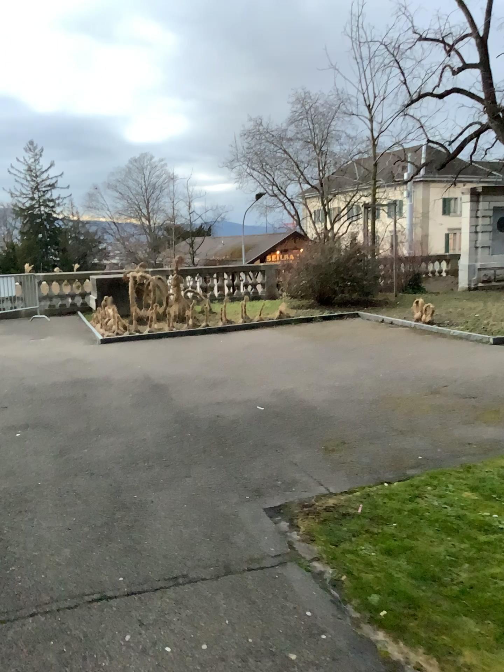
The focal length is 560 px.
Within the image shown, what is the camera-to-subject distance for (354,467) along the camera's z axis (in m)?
3.71

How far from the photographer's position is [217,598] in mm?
2391

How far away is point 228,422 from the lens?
4.68m

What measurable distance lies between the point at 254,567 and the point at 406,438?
6.44 ft

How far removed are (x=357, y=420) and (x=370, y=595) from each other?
234 cm

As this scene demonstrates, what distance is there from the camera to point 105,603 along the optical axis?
236 cm

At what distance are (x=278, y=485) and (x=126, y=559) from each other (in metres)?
1.11

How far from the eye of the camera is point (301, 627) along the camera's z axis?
2207 millimetres

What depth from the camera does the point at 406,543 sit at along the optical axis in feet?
8.97

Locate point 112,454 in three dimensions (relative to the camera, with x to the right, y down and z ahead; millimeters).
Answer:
(-990, 900, 4008)

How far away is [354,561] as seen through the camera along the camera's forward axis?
2613mm

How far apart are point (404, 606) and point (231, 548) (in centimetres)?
88

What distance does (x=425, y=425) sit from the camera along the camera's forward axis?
14.5 ft

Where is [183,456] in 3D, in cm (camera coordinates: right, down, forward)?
(-47, 90, 394)

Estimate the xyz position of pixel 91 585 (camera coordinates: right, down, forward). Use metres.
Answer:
(-0.71, 1.14, 2.49)

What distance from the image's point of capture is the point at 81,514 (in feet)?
10.3

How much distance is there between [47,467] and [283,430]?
5.82 ft
